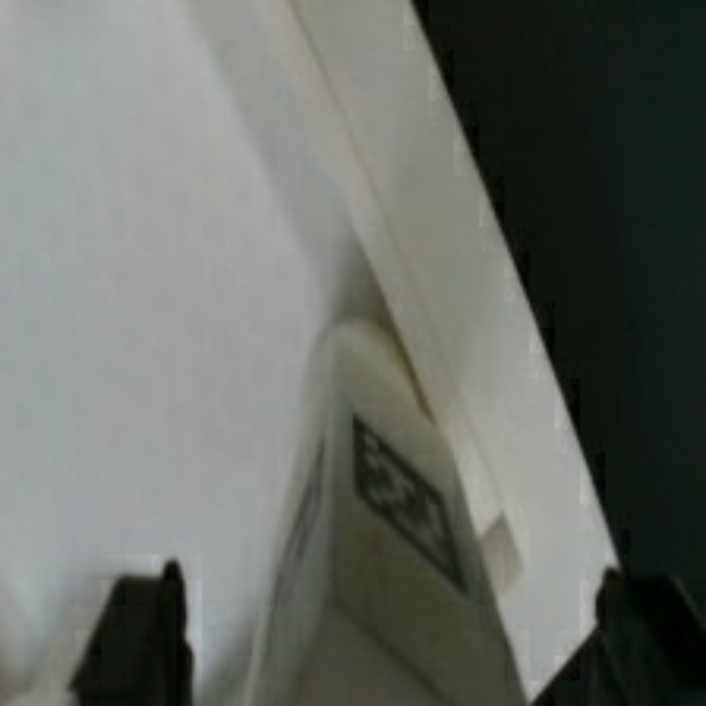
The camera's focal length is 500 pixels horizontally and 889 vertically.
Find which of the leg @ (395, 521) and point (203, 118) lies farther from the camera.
point (203, 118)
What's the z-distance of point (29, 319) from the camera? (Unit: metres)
approximately 0.139 m
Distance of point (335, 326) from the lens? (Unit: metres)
approximately 0.140 m
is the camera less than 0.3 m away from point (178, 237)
yes
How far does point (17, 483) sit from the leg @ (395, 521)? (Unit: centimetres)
approximately 12.4 cm
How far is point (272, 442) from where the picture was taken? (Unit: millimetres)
approximately 145 mm
